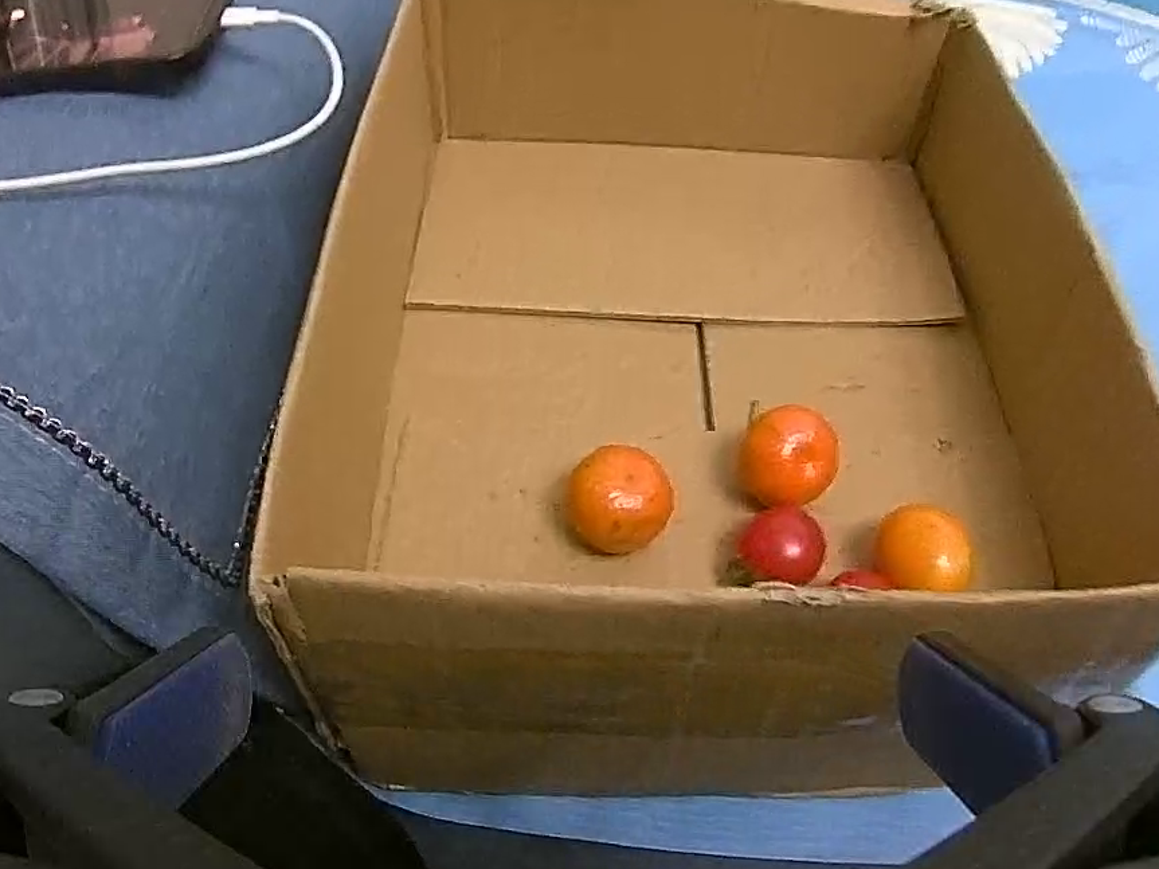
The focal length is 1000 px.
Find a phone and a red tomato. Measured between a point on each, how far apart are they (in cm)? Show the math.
Phone: at (51, 35), depth ≈ 35.0 cm
Red tomato: at (783, 545), depth ≈ 35.0 cm
Gap across the image ≈ 35.3 cm
Depth gap = 35.0 - 35.0 = 0.0 cm
Straight-line distance = √(gap across the image² + depth gap²) = √(35.3² + 0.0²) = 35.3 cm
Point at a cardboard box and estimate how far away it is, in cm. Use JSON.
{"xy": [729, 657], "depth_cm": 26.5}
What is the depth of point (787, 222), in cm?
50.3
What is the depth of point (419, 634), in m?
0.260
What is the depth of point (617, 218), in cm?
50.0
